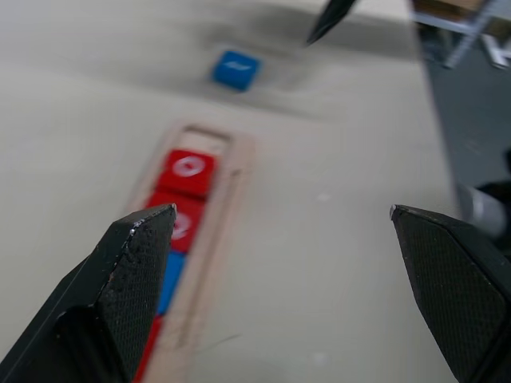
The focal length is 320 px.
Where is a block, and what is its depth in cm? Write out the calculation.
Location: (236, 69)
Edges: (218, 62), (255, 77)
Size in pixels = √((255 − 218)² + (77 − 62)²) = 40 px
Physical size ≈ 3.0 cm
Distance from the camera = focal length × physical size ÷ size in pixels = 320 × 3.0 ÷ 40 = 24.0 cm
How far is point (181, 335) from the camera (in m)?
0.146
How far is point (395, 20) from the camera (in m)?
0.337
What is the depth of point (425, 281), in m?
0.083
